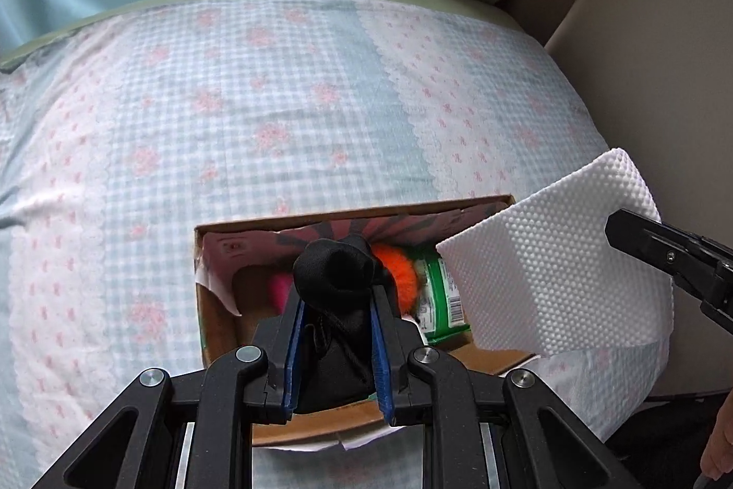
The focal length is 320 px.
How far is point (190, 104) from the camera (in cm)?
39.5
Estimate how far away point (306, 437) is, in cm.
18.8
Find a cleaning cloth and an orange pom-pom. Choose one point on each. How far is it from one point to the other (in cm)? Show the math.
Cleaning cloth: at (541, 281), depth ~ 13.9 cm
Orange pom-pom: at (408, 276), depth ~ 28.9 cm
Gap in the image plane ~ 4.6 cm
Depth gap = 28.9 - 13.9 = 15.0 cm
Distance = sqrt(gap in the image plane**2 + depth gap**2) = sqrt(4.6**2 + 15.0**2) = 15.7 cm
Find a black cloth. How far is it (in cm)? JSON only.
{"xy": [336, 276], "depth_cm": 10.1}
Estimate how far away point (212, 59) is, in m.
0.434
